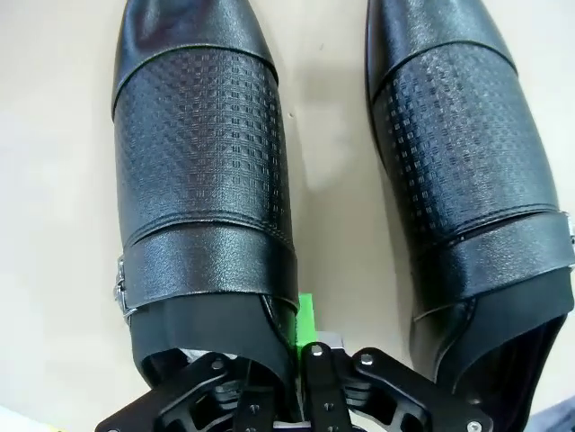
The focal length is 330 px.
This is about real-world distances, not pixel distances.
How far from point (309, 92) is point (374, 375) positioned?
0.444 feet

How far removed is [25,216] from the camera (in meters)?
0.187

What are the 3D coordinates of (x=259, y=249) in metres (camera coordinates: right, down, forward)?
(-0.010, 0.009, 0.108)

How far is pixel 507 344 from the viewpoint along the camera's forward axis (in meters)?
0.138

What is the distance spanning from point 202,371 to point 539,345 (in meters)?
0.152

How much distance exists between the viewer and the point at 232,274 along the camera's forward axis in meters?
0.101

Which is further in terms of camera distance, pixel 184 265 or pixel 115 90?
pixel 115 90

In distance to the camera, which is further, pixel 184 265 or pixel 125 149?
pixel 125 149

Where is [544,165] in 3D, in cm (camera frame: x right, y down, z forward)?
(10.7, -2.4, 10.4)

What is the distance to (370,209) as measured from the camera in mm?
178

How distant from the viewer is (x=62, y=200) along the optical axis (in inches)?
7.18

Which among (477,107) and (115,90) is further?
(115,90)

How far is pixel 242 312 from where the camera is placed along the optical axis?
97 mm

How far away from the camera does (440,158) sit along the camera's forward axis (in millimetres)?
114

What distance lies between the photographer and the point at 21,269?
201 mm

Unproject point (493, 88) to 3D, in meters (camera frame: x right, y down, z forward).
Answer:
(0.083, -0.054, 0.105)

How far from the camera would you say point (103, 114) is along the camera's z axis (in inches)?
6.53

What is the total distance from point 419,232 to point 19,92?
264mm

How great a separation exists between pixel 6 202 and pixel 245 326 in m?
0.228

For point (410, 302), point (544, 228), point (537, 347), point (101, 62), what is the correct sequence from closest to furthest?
point (544, 228) → point (537, 347) → point (101, 62) → point (410, 302)

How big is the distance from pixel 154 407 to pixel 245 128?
98mm

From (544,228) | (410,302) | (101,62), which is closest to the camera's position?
(544,228)

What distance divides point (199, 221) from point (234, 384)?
0.053 meters
